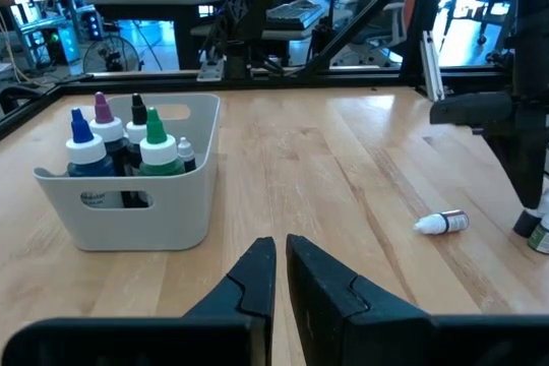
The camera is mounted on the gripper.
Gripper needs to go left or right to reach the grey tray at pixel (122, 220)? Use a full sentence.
Relative to the gripper, the grey tray at pixel (122, 220) is on the left.

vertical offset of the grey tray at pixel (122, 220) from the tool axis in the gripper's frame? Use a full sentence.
In the gripper's frame, the vertical correction needed to align with the grey tray at pixel (122, 220) is 0.062 m down.

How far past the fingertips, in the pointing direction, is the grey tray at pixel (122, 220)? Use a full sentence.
For the fingertips to be even with the grey tray at pixel (122, 220), the arm must advance 0.146 m.

